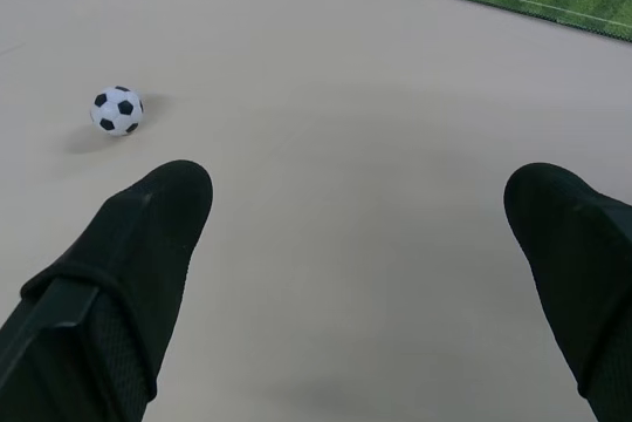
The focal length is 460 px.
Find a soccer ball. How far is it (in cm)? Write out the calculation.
Pixel: (118, 107)
Opposite edges: (95, 99), (140, 122)
Size in pixels = √((140 - 95)² + (122 - 99)²) = 51 px
Real size ≈ 2.2 cm
Distance from the camera = focal length · real size / size in pixels = 460 · 2.2 / 51 = 19.8 cm
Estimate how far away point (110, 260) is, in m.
0.064
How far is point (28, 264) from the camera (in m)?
0.160
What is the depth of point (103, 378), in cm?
6.2
